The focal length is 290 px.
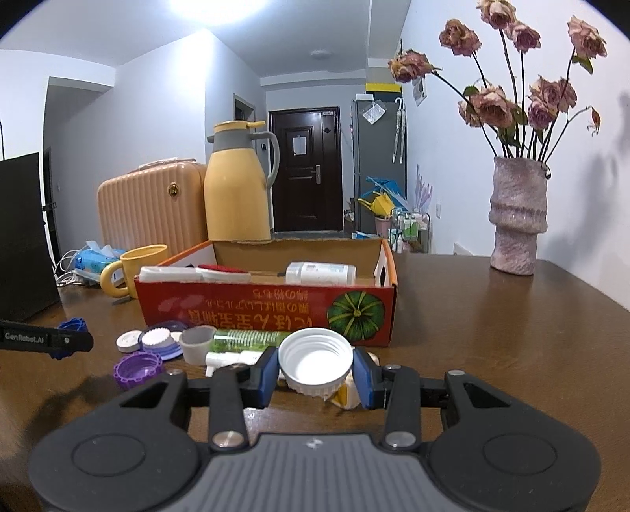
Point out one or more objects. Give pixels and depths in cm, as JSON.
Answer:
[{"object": "white cap", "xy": [315, 360], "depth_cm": 14.0}, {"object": "box", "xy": [272, 311], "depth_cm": 30.9}]

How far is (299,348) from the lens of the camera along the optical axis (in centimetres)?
14.4

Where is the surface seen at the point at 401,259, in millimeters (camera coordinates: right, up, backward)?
(186, 54, -620)

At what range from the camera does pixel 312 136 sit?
433.0 cm

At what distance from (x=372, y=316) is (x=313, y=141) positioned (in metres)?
4.688

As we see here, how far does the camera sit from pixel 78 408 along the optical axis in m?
0.196

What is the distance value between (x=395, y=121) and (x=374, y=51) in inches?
44.07

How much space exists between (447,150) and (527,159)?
4.177 feet

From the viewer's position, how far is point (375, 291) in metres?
0.282

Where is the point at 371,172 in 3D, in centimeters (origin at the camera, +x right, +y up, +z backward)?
(58.2, 116.9, -286.4)

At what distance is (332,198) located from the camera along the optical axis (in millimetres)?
4588

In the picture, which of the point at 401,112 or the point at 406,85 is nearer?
the point at 406,85

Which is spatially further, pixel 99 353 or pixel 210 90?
pixel 210 90

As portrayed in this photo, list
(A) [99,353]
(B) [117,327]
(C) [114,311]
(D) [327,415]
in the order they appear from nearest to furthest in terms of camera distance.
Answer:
(D) [327,415] → (A) [99,353] → (B) [117,327] → (C) [114,311]

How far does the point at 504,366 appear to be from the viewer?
24.8 cm

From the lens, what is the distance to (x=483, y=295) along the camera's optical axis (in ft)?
1.387

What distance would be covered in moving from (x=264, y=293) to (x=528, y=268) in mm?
534

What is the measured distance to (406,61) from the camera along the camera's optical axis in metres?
0.352
